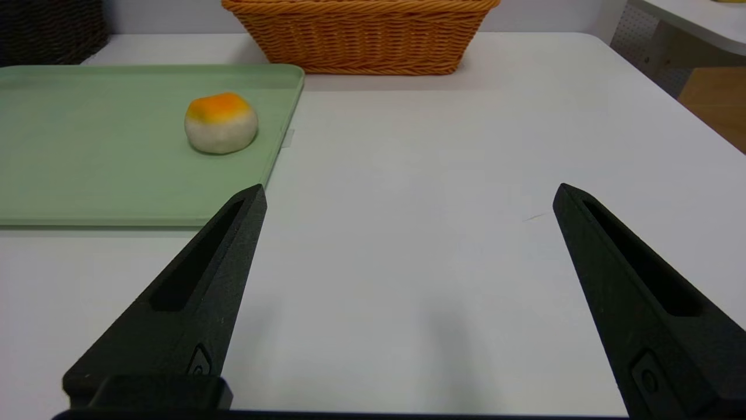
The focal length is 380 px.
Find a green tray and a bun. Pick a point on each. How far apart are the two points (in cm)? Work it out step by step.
Green tray: pixel (88, 146), depth: about 34.2 cm
Bun: pixel (221, 123), depth: about 31.4 cm
Offset in the image plane: about 13.5 cm
Depth offset = 34.2 - 31.4 = 2.8 cm
Total distance = sqrt(offset in the image plane^2 + depth offset^2) = sqrt(13.5^2 + 2.8^2) = 13.8 cm
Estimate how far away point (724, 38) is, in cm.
54.3
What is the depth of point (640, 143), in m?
0.346
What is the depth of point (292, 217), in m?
0.275
